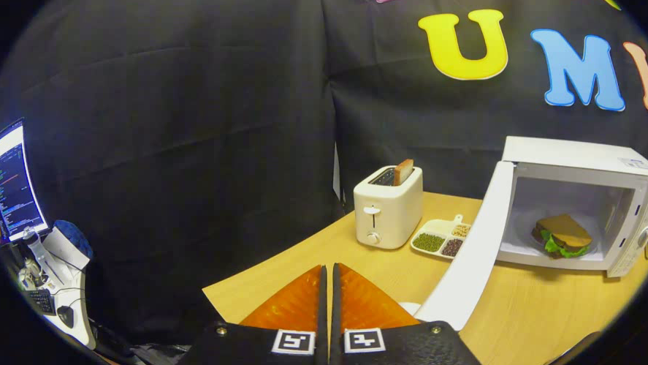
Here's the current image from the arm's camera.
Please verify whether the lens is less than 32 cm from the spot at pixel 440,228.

no

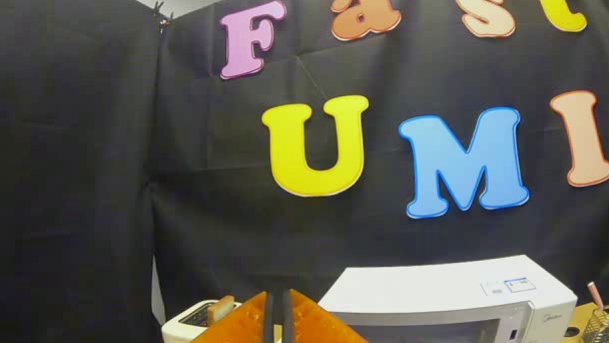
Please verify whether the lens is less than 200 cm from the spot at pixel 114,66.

yes

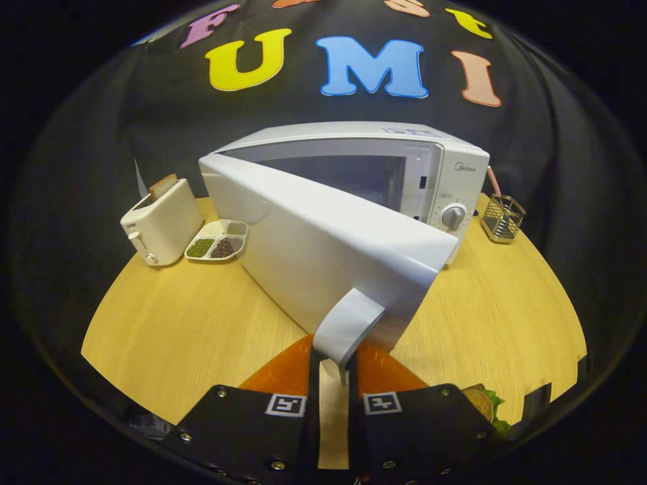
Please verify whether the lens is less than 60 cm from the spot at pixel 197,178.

no

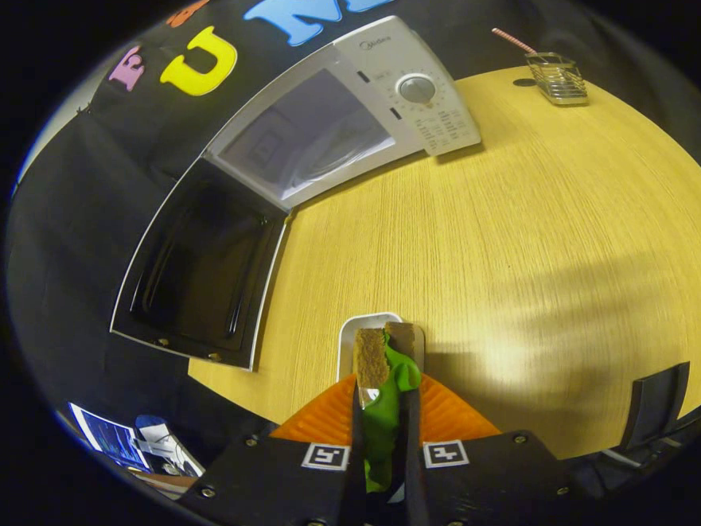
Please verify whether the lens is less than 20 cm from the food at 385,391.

yes

